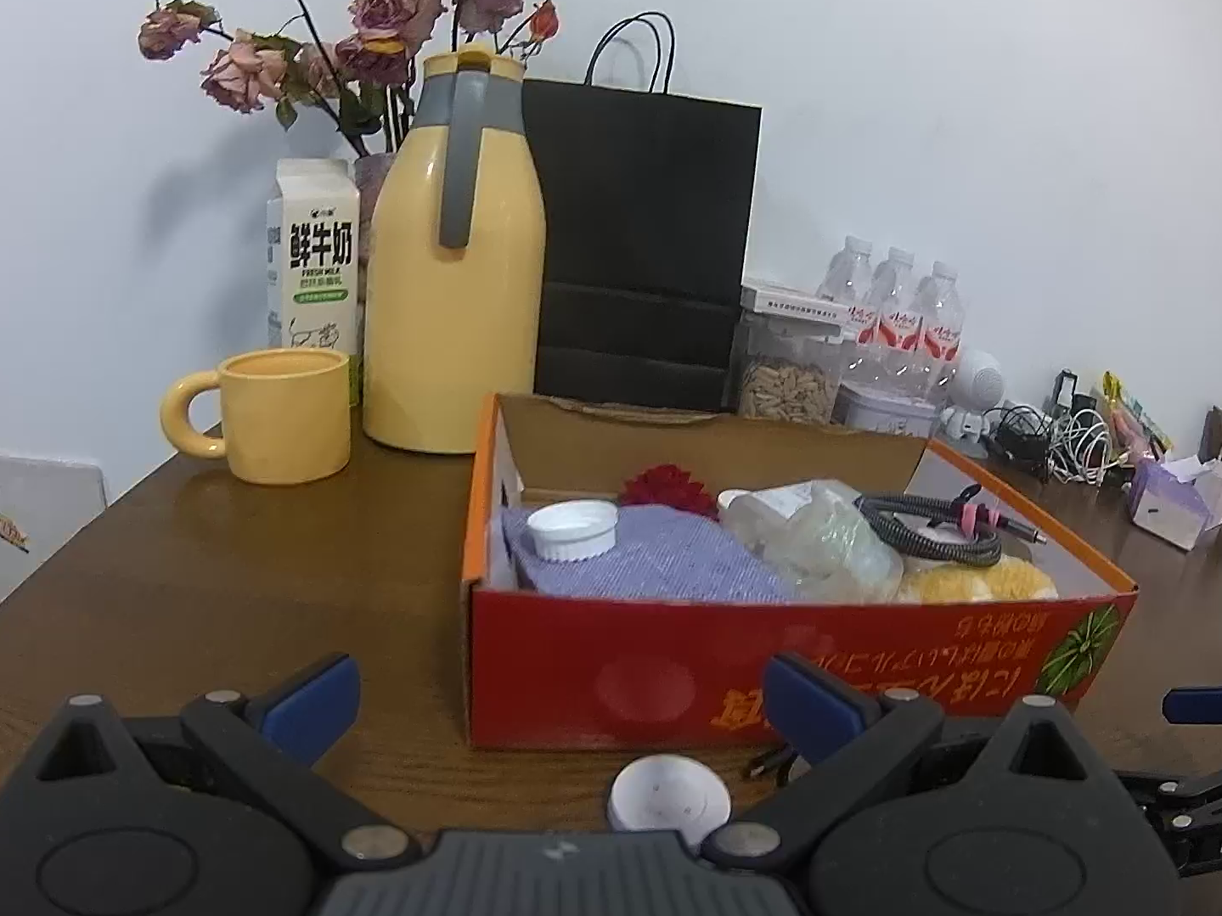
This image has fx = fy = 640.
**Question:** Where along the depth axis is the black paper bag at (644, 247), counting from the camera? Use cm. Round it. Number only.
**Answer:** 56

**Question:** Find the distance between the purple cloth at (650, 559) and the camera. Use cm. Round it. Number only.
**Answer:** 27

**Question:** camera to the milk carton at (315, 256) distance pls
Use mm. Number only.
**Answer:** 493

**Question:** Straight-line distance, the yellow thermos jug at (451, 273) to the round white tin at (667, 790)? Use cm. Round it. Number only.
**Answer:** 36

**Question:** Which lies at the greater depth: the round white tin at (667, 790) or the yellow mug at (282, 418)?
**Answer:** yellow mug

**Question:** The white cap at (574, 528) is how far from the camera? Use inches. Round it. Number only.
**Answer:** 11

